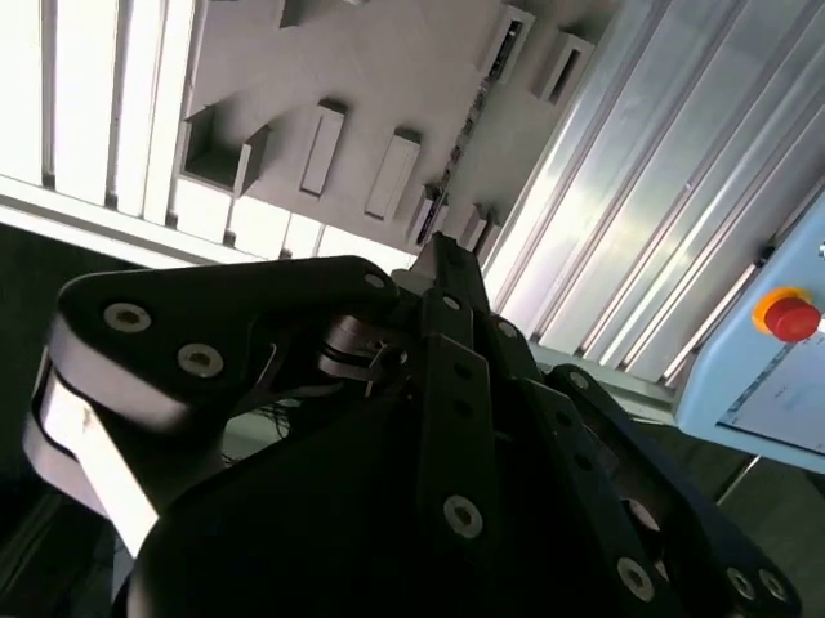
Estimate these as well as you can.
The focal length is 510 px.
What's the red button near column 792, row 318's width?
Looks like 1.2 inches.
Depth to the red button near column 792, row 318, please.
It's 12.8 inches away.
